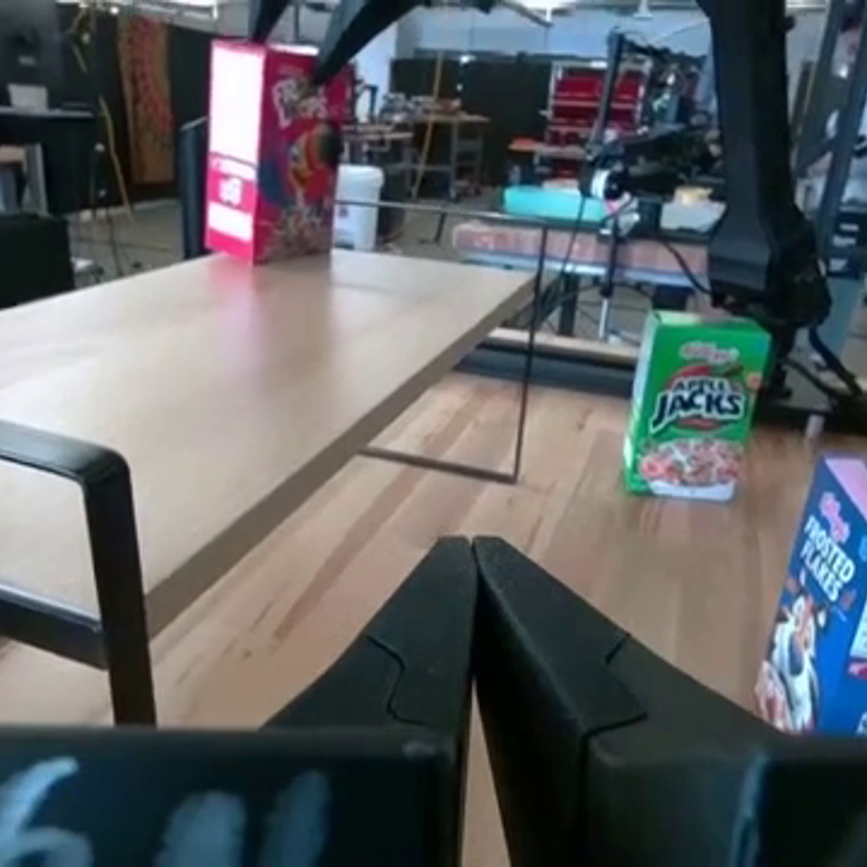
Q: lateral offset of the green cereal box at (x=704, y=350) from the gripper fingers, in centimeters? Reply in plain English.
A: To line the gripper up with the green cereal box at (x=704, y=350), it needs to move 18.0 centimeters to the right.
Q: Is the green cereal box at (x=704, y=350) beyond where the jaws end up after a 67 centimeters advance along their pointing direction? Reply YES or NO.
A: NO
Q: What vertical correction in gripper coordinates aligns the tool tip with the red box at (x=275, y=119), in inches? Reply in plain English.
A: For the arm to point straight at the red box at (x=275, y=119), its up/down shift in the end effector's frame is 3.0 inches up.
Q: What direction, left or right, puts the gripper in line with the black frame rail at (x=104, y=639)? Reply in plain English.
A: The lateral correction needed for the black frame rail at (x=104, y=639) is to the left.
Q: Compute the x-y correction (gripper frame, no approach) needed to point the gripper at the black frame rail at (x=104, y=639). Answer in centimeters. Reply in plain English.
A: The sideways and vertical offset from the gripper's axis to the black frame rail at (x=104, y=639) is 6.8 centimeters to the left and 3.1 centimeters down.
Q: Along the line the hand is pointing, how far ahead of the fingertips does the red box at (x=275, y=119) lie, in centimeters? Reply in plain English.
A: The forward offset of the red box at (x=275, y=119) from the gripper's fingertips along the gripper's axis is 38.6 centimeters.
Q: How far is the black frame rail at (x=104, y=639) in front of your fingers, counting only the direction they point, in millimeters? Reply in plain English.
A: To be level with the black frame rail at (x=104, y=639), the gripper must still advance 30 millimeters.
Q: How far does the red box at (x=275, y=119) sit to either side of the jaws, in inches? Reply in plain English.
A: The horizontal offset in the image from the tool tip to the red box at (x=275, y=119) is 3.4 inches to the left.
